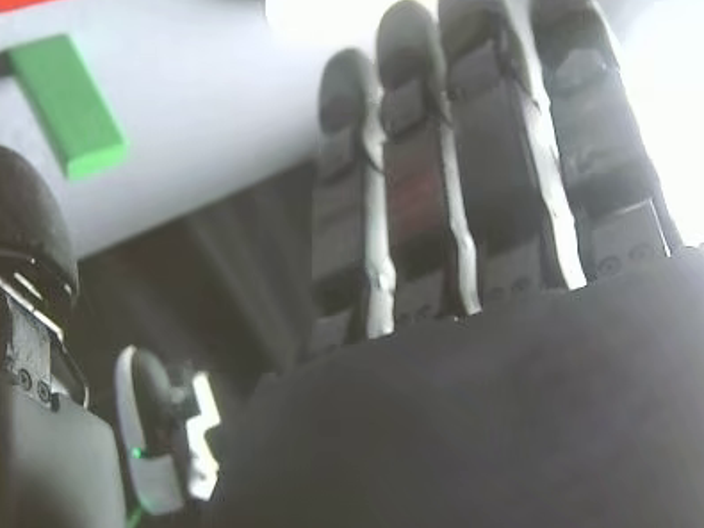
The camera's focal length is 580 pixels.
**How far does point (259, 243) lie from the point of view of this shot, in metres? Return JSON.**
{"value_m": 0.808}

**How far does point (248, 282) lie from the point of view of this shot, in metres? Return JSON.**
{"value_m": 0.808}

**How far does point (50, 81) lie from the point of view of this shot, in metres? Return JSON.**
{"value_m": 0.269}

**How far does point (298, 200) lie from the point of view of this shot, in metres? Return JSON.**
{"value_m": 0.820}

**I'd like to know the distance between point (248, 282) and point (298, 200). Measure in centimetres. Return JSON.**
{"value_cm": 13.0}

